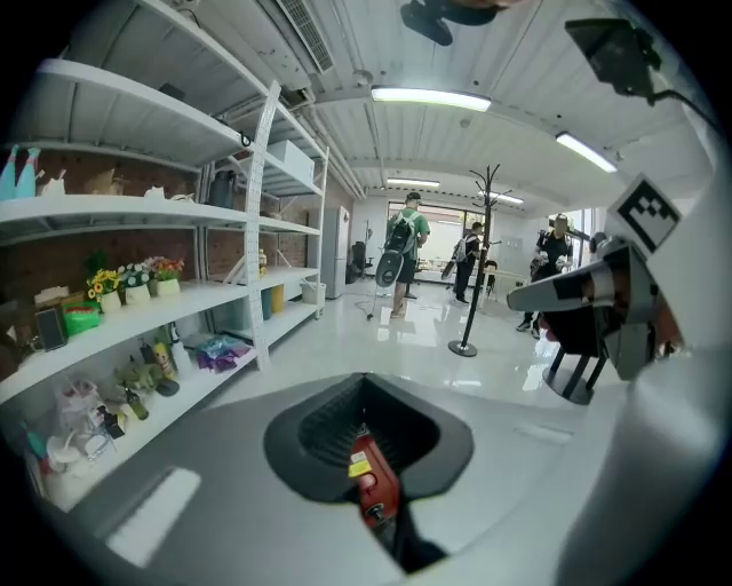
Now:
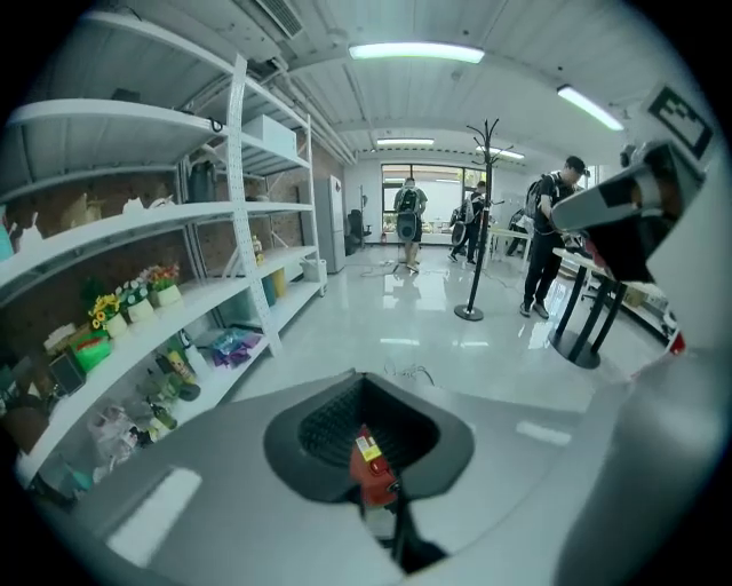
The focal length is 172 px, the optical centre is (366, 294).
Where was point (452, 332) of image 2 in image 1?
[445, 368]
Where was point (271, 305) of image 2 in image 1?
[266, 319]
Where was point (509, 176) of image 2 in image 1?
[508, 220]
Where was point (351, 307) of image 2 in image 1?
[345, 333]
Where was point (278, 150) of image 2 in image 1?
[296, 174]
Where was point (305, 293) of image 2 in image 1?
[301, 313]
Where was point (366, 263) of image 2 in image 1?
[364, 293]
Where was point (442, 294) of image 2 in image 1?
[435, 331]
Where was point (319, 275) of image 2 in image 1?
[317, 298]
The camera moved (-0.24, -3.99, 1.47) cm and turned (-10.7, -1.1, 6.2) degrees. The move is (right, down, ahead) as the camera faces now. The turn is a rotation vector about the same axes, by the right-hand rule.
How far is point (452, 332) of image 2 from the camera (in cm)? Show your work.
Match in image 1: (445, 368)
Lens distortion: too large to triangulate
Depth: about 124.2 cm
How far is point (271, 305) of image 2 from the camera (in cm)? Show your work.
Match in image 1: (266, 319)
Lens distortion: too large to triangulate
Depth: about 133.4 cm
